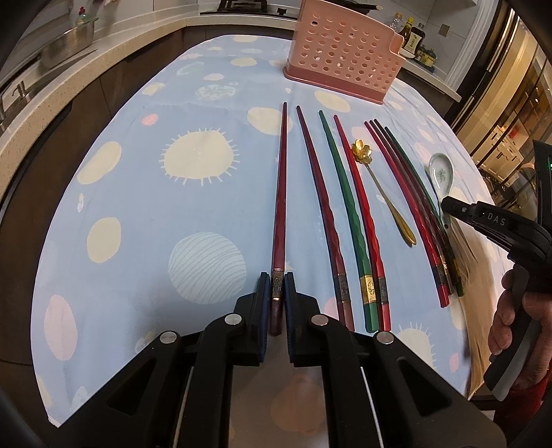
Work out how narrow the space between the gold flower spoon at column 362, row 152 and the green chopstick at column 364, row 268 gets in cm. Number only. 2.9
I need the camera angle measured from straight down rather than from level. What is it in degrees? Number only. 30
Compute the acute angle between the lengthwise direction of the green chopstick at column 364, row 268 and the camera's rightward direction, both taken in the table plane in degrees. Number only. 83
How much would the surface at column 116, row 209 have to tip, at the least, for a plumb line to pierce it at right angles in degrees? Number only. 0
